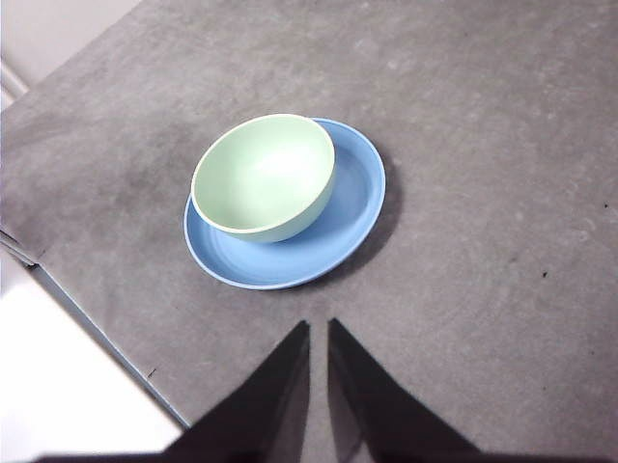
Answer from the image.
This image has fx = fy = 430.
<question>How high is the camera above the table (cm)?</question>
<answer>approximately 33.2 cm</answer>
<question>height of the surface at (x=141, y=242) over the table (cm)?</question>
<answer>approximately 0.0 cm</answer>
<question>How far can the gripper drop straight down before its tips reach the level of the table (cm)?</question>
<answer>approximately 21.6 cm</answer>
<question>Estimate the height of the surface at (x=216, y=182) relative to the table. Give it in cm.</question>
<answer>approximately 3.8 cm</answer>
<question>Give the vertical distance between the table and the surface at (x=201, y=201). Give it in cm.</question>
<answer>approximately 5.2 cm</answer>
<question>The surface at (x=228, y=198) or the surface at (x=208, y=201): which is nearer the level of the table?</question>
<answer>the surface at (x=228, y=198)</answer>
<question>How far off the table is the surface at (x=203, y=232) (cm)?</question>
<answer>approximately 1.8 cm</answer>
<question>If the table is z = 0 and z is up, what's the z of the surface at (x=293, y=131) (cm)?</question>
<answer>approximately 4.5 cm</answer>
